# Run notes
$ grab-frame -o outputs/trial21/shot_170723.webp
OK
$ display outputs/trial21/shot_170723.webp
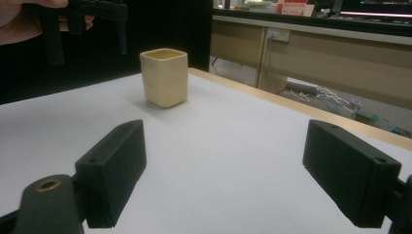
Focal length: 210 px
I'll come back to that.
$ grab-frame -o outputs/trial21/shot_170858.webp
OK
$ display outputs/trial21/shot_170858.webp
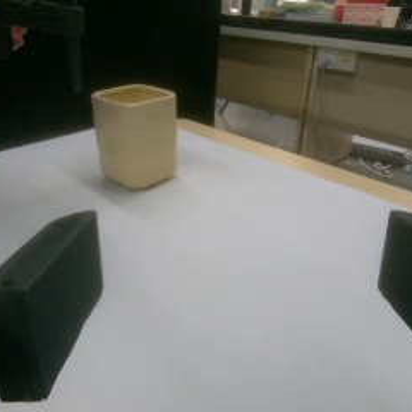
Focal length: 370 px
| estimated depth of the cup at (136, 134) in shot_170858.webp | 16.4in |
